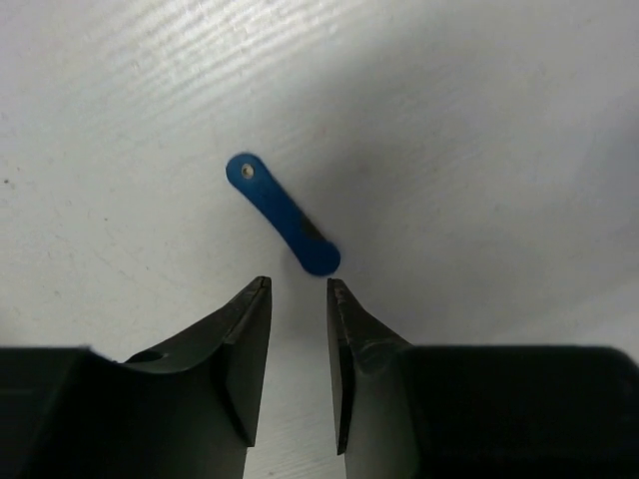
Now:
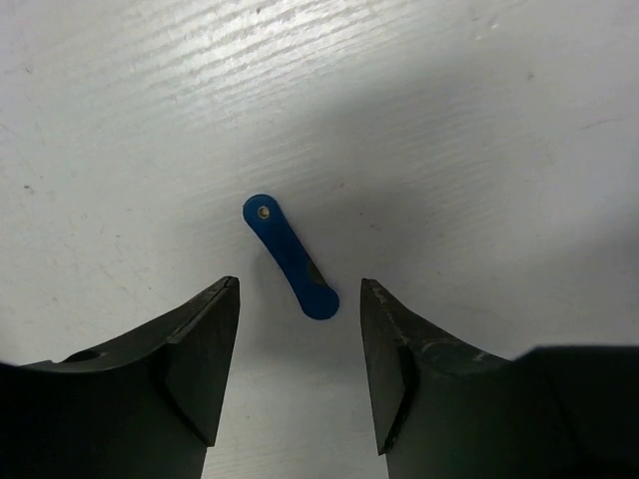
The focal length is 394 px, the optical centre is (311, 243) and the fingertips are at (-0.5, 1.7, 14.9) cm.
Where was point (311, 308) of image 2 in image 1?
[311, 265]
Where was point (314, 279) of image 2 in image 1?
[310, 235]
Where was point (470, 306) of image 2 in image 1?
[476, 242]
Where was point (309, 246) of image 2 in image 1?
[299, 201]
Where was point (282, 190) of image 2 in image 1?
[263, 144]
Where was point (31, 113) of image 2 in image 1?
out of view
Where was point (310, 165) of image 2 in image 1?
[291, 118]
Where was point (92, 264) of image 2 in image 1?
[86, 252]
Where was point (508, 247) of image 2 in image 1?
[509, 176]
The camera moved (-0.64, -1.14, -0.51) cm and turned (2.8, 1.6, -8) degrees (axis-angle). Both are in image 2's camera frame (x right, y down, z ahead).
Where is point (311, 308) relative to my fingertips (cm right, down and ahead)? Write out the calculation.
In image 1: (311, 265)
Lens distortion: small
Corrected for the turn = (311, 265) rotated by (-2.8, -1.6, 8) degrees = (296, 283)
Shift in y = 283 - 308 = -25 px
Pixels from centre = 283 - 243 = 40 px
Depth = (focal length * move down - pixels from centre * move ahead) / shift = (394 * (-1.14) - 40 * (-0.51)) / (-25) = (-449.16 - (-20.4)) / (-25) = -428.76 / (-25) = 17.2 cm
Right of the camera = (x - centre x) * depth / focal length = (311 - 311) * 17.2 / 394 = 0.0 cm
Down from the camera = (y - centre y) * depth / focal length = (308 - 243) * 17.2 / 394 = 2.8 cm
From the fingertips = (right, down, depth) - fingertips = (0.0, 2.8, 17.2) - (-0.5, 1.7, 14.9) = (0.5, 1.1, 2.3) cm
Between the fingers? no
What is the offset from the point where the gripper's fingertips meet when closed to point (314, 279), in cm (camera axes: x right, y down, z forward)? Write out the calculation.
In image 1: (310, 235)
Lens distortion: small
Corrected for the turn = (310, 235) rotated by (-2.8, -1.6, 8) degrees = (299, 253)
Shift in y = 253 - 279 = -26 px
Pixels from centre = 253 - 243 = 10 px
Depth = (focal length * move down - pixels from centre * move ahead) / shift = (394 * (-1.14) - 10 * (-0.51)) / (-26) = (-449.16 - (-5.1)) / (-26) = -444.06 / (-26) = 17.1 cm
Right of the camera = (x - centre x) * depth / focal length = (314 - 311) * 17.1 / 394 = 0.1 cm
Down from the camera = (y - centre y) * depth / focal length = (279 - 243) * 17.1 / 394 = 1.6 cm
From the fingertips = (right, down, depth) - fingertips = (0.1, 1.6, 17.1) - (-0.5, 1.7, 14.9) = (0.6, -0.1, 2.2) cm
Between the fingers? maybe
